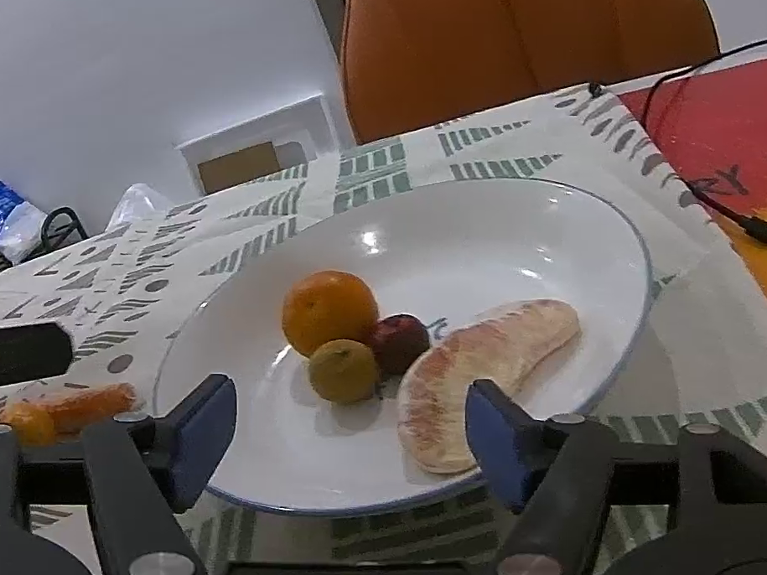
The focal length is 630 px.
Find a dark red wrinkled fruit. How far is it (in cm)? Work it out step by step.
Position in the image: (396, 342)
Edges: (374, 354), (427, 330)
Size in pixels = √((427 − 374)² + (354 − 330)²) = 58 px
Real size ≈ 2.4 cm
Distance from the camera = focal length × real size / size in pixels = 630 × 2.4 / 58 = 26.1 cm
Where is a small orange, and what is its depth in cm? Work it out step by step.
Position in the image: (327, 304)
Edges: (282, 322), (374, 298)
Size in pixels = √((374 − 282)² + (322 − 298)²) = 95 px
Real size ≈ 4.2 cm
Distance from the camera = focal length × real size / size in pixels = 630 × 4.2 / 95 = 27.9 cm
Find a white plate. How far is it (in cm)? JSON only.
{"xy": [453, 251], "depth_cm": 31.1}
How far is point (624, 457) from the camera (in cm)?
8.1
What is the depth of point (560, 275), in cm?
26.0
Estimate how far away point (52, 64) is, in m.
1.77
